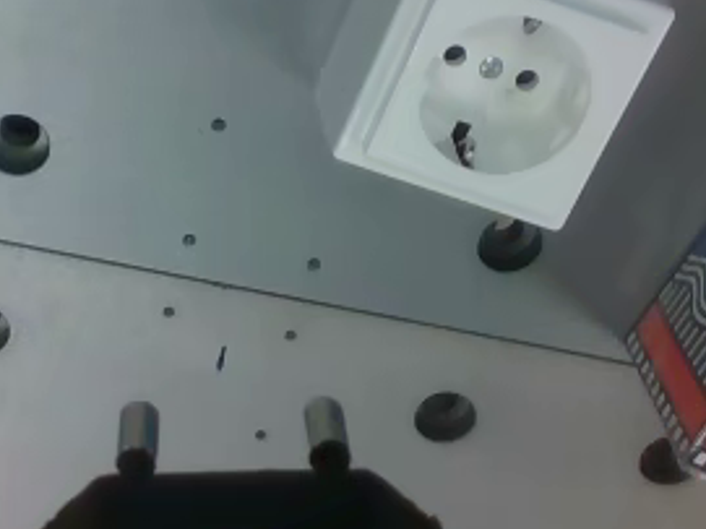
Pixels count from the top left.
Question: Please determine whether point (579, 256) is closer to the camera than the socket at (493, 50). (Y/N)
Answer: N

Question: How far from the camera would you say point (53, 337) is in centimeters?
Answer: Roughly 43.9 centimetres from the viewpoint.

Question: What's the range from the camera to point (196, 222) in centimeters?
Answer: Depth: 42.7 centimetres.

